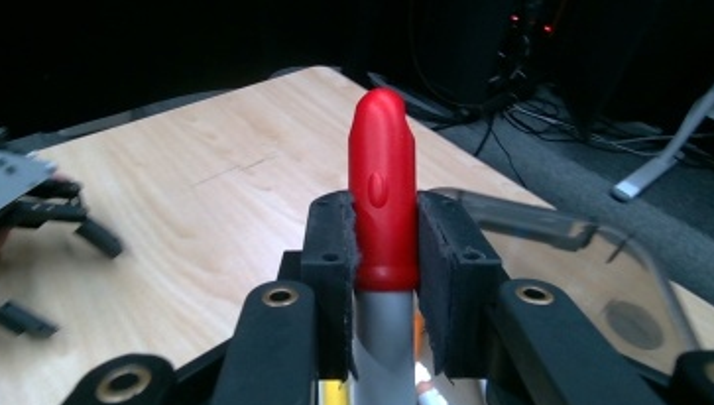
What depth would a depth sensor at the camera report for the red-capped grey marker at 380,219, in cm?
The depth is 10.1 cm.
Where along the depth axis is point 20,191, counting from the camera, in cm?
Maybe 27.8 cm.
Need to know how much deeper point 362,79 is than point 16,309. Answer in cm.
Estimated 146.7 cm.
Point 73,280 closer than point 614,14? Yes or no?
Yes
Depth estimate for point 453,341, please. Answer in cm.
Close to 7.8 cm.
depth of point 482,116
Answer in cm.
Approximately 186.4 cm.
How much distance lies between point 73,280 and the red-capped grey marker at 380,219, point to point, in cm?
Estimated: 36.3 cm.
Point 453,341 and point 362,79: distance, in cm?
Straight line: 177.0 cm.
